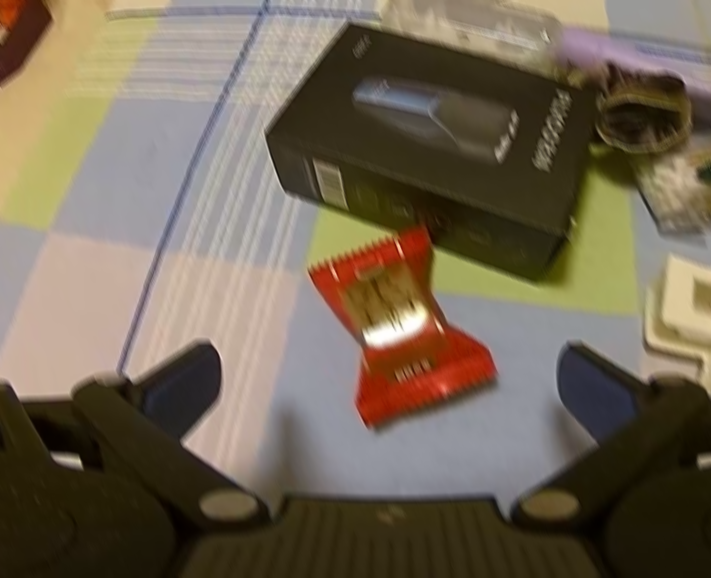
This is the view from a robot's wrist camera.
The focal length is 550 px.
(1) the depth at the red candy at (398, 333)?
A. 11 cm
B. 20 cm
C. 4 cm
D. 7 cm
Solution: B
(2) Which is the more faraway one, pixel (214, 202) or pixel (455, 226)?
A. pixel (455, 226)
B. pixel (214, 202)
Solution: B
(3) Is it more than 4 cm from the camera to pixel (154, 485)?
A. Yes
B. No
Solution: A
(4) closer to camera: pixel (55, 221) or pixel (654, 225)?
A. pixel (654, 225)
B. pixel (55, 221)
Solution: A
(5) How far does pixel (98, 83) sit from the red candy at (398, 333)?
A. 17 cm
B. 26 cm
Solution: B
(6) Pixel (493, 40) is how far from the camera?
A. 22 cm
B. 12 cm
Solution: A
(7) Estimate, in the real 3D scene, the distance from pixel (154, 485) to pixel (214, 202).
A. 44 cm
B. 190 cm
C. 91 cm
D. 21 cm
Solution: D
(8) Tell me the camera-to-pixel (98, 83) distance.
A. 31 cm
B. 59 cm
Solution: A
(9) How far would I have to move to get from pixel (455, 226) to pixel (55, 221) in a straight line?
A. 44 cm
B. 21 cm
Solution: B
